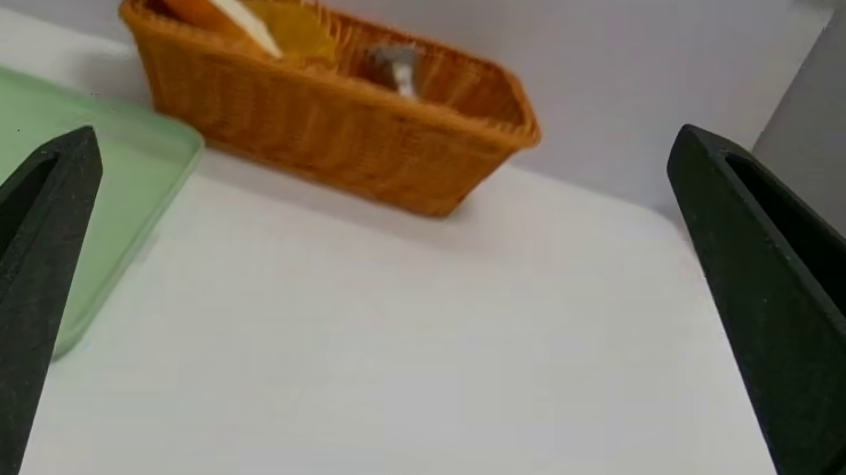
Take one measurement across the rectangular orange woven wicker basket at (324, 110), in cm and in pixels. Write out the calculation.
Physical size ≈ 26.0 cm
Edges: (124, 23), (508, 159)
Size in pixels = √((508 − 124)² + (159 − 23)²) = 407 px
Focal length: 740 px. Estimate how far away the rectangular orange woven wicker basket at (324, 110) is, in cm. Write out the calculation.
Distance = focal length × physical size / size in pixels = 740 × 26.0 / 407 = 47.3 cm
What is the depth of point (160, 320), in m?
0.35
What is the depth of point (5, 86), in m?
0.52
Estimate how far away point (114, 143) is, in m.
0.49
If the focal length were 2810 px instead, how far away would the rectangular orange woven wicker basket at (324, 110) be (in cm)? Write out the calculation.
Distance = focal length × physical size / size in pixels = 2810 × 26.0 / 407 = 179.5 cm
